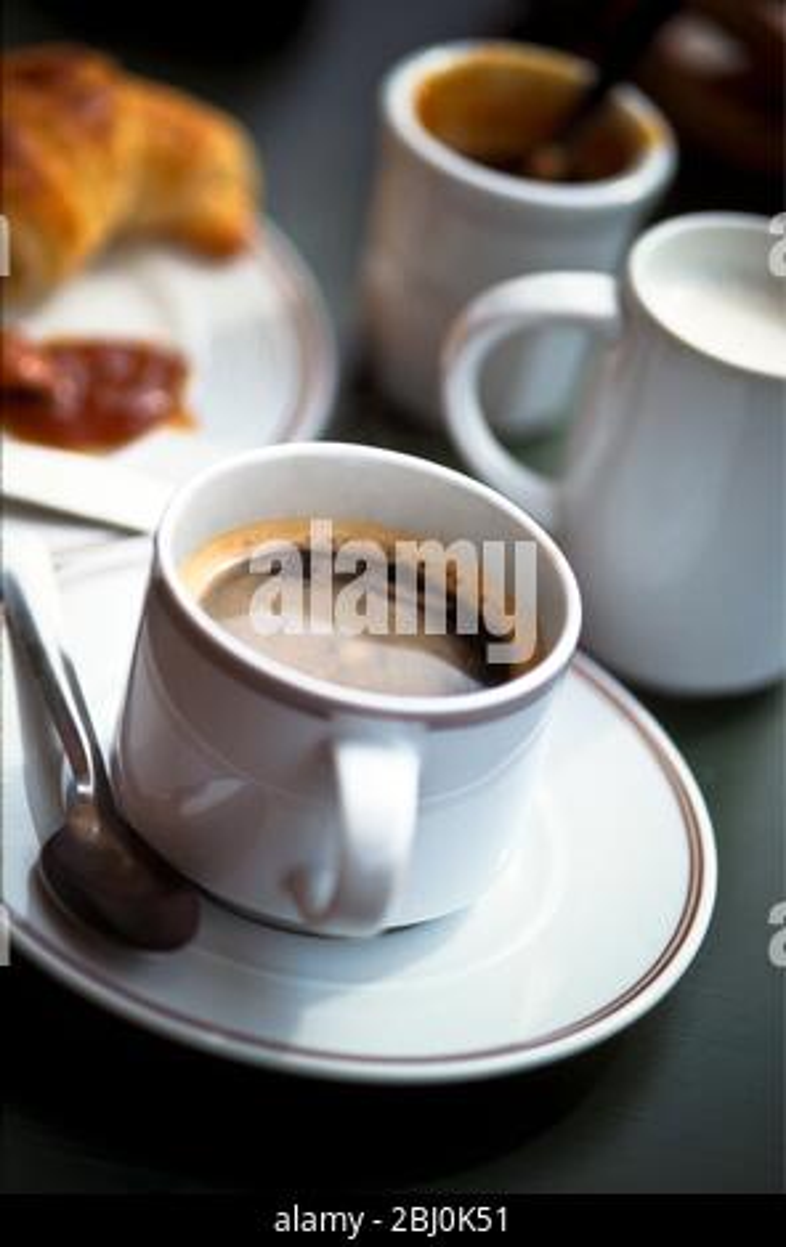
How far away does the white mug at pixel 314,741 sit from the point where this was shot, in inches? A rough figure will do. 19 in.
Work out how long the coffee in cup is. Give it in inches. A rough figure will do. 3 in.
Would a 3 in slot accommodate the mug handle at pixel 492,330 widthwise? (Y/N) Y.
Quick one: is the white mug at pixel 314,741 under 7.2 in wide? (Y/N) Y.
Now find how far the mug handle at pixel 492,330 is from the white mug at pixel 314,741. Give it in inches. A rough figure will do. 7 in.
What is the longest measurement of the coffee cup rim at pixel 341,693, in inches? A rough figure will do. 3 in.
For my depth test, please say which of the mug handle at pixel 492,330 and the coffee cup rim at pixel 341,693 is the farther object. The mug handle.
